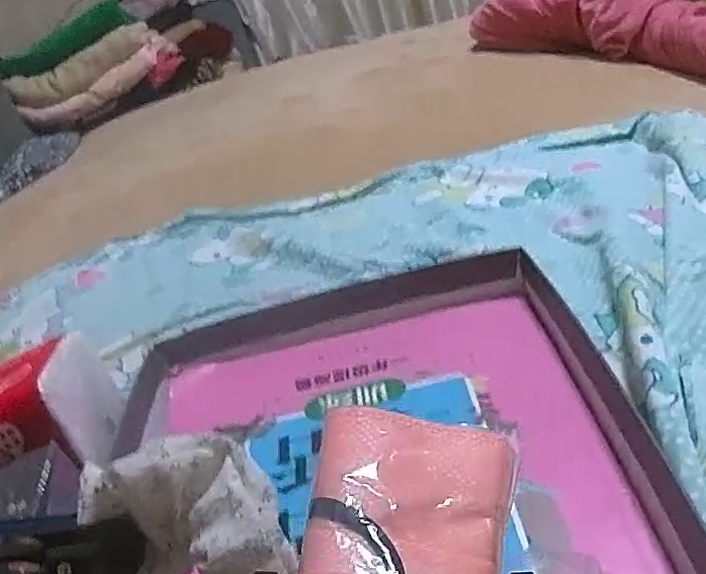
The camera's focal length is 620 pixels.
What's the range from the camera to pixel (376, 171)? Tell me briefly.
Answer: About 24.6 inches from the camera.
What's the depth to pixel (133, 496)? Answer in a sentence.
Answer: It's about 6.3 inches away.
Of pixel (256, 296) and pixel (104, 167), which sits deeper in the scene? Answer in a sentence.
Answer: The more distant is pixel (104, 167).
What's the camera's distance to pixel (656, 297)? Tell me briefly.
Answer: About 11.9 inches from the camera.
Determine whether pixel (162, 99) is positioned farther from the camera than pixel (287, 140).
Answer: Yes
